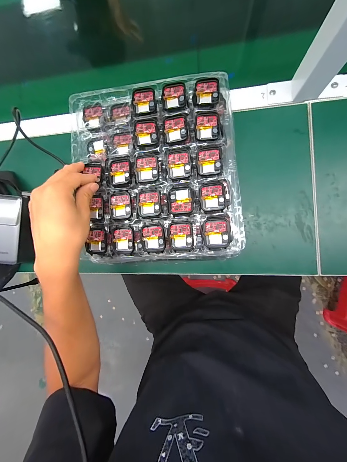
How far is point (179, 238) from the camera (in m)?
0.271
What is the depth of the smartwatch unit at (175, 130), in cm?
28.2
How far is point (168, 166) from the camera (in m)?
0.281
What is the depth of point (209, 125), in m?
0.274
